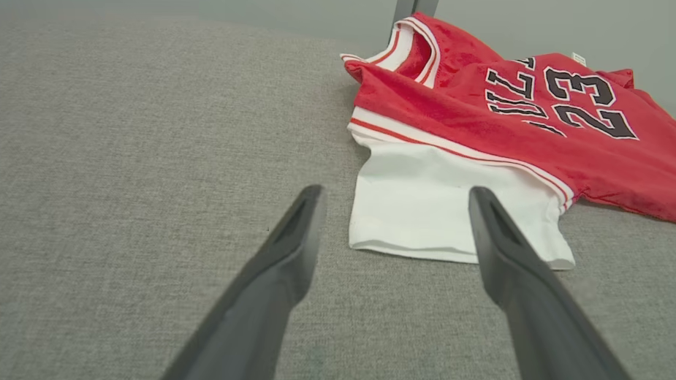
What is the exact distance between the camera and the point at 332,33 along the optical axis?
66.9 cm

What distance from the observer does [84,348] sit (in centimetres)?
14.5

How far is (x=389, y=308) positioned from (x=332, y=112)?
15.6 cm

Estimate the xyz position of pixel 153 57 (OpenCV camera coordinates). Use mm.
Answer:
(-144, -105, 295)

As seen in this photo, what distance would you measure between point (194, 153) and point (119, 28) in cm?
20.0

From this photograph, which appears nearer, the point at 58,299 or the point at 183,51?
the point at 58,299

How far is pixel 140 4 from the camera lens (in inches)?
24.82

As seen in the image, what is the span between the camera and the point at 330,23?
2.163ft

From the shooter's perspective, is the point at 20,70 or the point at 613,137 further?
the point at 613,137

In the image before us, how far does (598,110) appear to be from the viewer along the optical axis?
32.0 cm

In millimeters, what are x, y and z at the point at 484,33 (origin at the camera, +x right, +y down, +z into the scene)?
(294, -316, 668)

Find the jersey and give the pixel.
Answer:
[539,125]

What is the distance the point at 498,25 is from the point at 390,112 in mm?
576

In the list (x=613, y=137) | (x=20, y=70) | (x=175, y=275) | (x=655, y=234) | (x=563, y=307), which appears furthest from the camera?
(x=613, y=137)

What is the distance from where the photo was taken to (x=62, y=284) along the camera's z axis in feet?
0.526

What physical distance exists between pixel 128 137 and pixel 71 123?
3.7cm

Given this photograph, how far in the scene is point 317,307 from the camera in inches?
6.47

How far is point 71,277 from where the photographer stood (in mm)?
162
